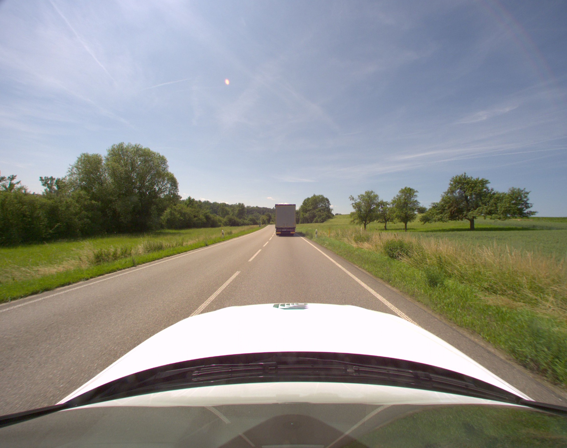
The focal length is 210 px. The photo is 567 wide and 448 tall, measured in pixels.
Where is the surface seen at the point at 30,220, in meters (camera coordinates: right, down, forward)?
(-23.59, -0.18, 19.49)

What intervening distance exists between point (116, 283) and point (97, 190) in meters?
32.8

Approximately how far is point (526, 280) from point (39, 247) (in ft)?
93.1

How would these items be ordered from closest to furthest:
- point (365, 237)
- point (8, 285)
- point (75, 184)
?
point (8, 285)
point (365, 237)
point (75, 184)

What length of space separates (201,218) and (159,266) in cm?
7155

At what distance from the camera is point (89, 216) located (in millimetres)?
27968

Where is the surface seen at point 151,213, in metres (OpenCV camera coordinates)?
(-22.44, -1.55, 34.99)

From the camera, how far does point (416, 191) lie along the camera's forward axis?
2894 centimetres

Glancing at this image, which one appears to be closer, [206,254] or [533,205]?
[206,254]

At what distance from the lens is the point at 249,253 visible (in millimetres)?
11074

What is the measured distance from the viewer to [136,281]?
18.7 ft

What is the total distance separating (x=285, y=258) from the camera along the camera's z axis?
940 centimetres

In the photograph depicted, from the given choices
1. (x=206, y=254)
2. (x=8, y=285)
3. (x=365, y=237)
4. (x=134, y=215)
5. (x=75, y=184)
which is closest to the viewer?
(x=8, y=285)

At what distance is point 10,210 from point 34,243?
3.38 meters

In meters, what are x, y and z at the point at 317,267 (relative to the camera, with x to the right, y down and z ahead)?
(1.04, 1.56, 7.42)

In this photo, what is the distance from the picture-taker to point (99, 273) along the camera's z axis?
255 inches

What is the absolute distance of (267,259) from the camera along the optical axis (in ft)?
30.8

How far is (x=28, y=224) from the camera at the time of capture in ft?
68.1

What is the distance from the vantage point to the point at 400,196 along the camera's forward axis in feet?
98.4

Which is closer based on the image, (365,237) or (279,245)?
(365,237)

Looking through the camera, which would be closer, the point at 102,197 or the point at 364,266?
the point at 364,266

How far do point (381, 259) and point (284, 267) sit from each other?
144 inches

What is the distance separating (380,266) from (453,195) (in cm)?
2917
